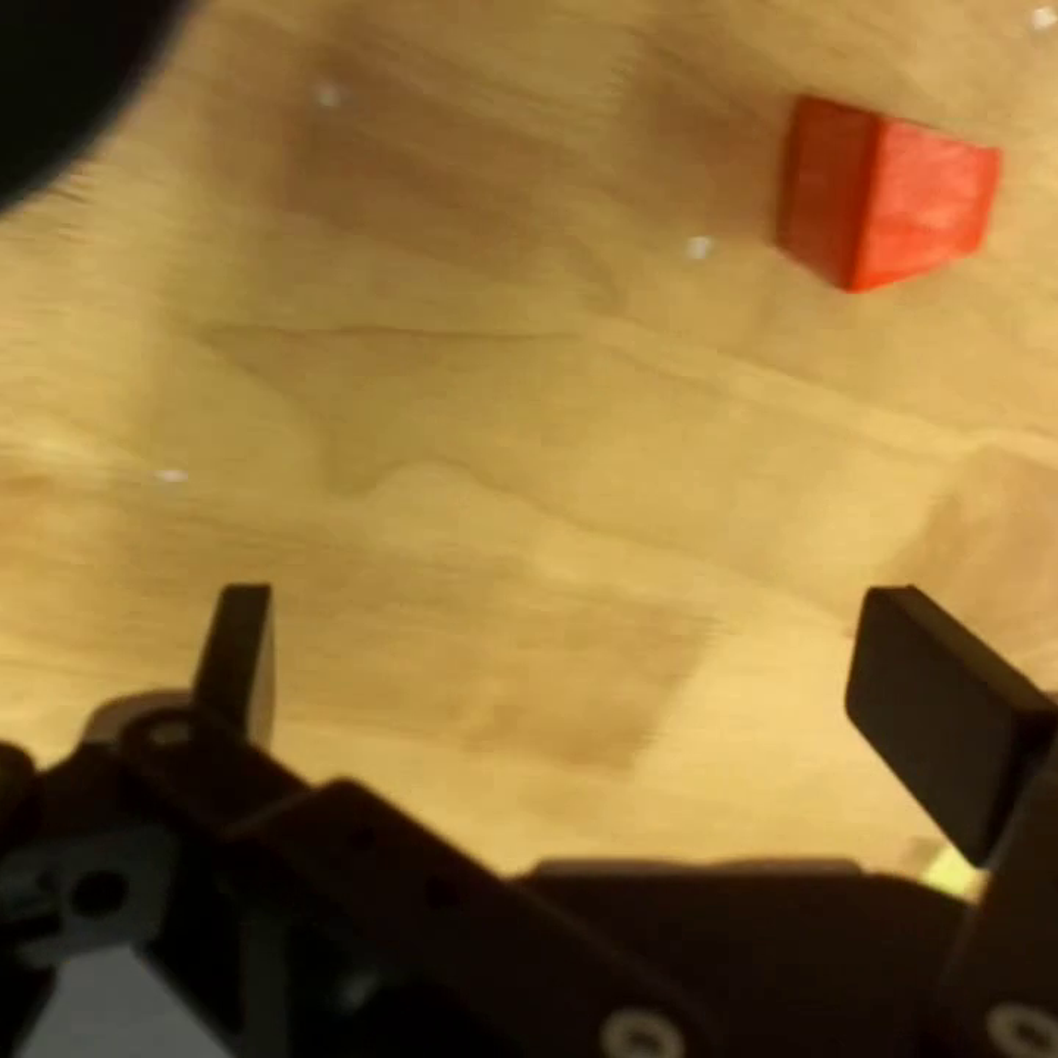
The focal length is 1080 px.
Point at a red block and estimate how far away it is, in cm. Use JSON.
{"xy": [888, 185], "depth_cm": 24.5}
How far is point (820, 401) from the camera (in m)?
0.318
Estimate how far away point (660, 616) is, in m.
0.349
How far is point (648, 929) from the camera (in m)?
0.089
